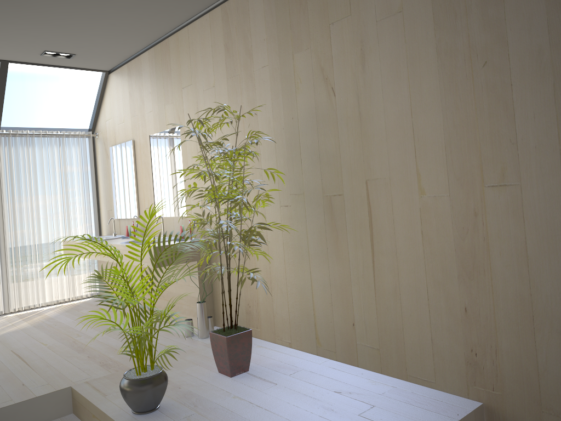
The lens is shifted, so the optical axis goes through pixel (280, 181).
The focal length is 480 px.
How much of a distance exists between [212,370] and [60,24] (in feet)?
10.4

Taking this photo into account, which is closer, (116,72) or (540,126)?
(540,126)

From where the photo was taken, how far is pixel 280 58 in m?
3.48

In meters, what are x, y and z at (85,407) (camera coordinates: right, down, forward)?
(-1.18, 1.36, 2.93)

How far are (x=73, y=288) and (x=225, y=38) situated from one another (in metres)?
3.77

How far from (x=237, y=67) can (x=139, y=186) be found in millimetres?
2143

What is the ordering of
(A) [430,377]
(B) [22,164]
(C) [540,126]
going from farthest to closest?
(B) [22,164]
(A) [430,377]
(C) [540,126]

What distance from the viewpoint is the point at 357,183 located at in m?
2.99

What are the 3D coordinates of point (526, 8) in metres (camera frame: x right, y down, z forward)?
(1.11, -0.78, 2.19)

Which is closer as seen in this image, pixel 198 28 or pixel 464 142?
pixel 464 142

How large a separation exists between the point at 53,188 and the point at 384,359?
4.60m

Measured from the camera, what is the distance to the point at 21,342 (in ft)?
14.0

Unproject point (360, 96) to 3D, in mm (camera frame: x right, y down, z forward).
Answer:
(486, -513, 2939)

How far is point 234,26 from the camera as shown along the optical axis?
12.7ft

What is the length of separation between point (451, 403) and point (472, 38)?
1.83m

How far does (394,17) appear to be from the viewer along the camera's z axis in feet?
8.95

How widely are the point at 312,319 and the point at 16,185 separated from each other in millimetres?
4087

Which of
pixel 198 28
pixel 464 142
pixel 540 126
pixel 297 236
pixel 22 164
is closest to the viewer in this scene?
pixel 540 126

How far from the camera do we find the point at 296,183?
3.41 meters

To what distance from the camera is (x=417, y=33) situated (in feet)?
8.61

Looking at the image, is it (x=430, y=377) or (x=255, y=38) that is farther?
(x=255, y=38)

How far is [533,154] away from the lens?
7.22ft

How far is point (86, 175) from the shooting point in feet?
20.1
